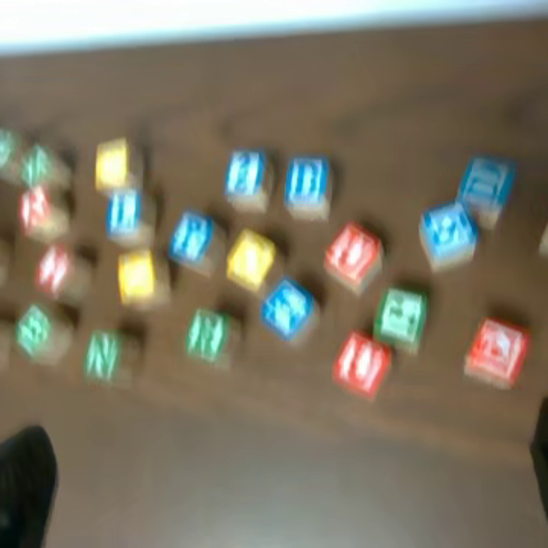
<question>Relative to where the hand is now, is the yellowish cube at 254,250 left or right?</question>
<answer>To line up with the yellowish cube at 254,250, the gripper must shift left.</answer>
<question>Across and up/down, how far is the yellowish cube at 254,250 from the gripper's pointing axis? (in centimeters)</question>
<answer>In the gripper's frame, pointing the fingers straight at the yellowish cube at 254,250 calls for a shift of 1.9 cm to the left and 7.0 cm down.</answer>
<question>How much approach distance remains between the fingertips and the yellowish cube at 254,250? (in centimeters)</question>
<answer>Ignoring sideways offset, the yellowish cube at 254,250 is ahead of the fingertips along the gripper's pointing direction by 27.6 cm.</answer>
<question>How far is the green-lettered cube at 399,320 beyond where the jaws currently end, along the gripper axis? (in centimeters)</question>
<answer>The forward offset of the green-lettered cube at 399,320 from the gripper's fingertips along the gripper's pointing direction is 21.7 cm.</answer>
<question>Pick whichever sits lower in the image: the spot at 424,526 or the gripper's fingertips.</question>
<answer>The spot at 424,526 is lower in the image.</answer>
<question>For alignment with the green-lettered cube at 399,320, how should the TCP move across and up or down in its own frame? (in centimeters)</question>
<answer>The sideways and vertical offset from the gripper's axis to the green-lettered cube at 399,320 is 8.0 cm to the right and 9.6 cm down.</answer>
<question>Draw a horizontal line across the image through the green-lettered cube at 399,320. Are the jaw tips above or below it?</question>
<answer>The jaw tips appear below the green-lettered cube at 399,320 in the image.</answer>
